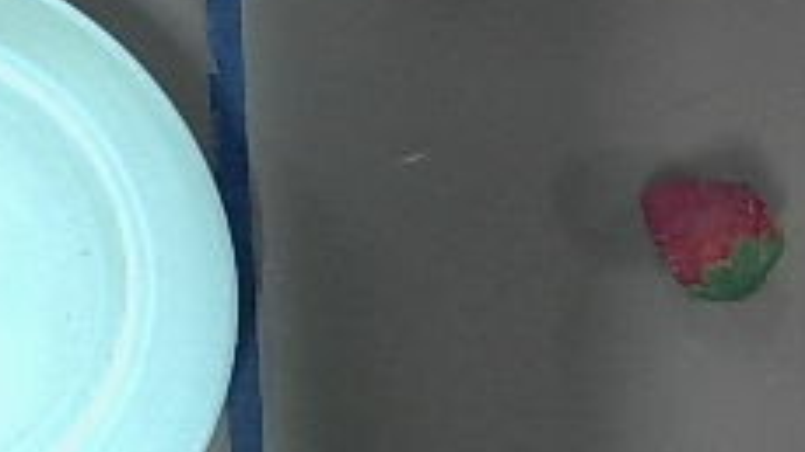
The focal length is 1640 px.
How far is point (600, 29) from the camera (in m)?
0.45
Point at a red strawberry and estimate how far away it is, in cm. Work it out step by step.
Location: (715, 229)
Opposite edges: (689, 181), (747, 297)
Apparent size = √((747 - 689)² + (297 - 181)²) = 130 px
Physical size ≈ 3.5 cm
Distance from the camera = focal length · physical size / apparent size = 1640 · 3.5 / 130 = 44.2 cm
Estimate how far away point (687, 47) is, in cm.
45.2
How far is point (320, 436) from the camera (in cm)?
47.7
